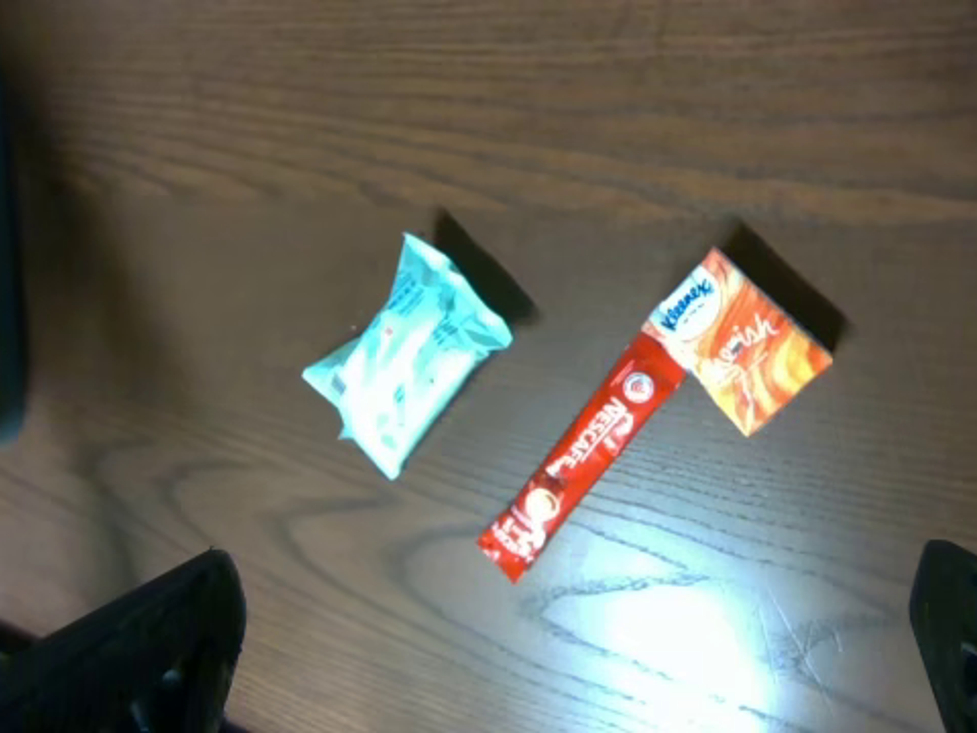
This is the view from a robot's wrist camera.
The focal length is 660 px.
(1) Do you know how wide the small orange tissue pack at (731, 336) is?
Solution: Around 1.8 inches, I'd say.
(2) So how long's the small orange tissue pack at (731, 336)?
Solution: That's around 2.7 inches.
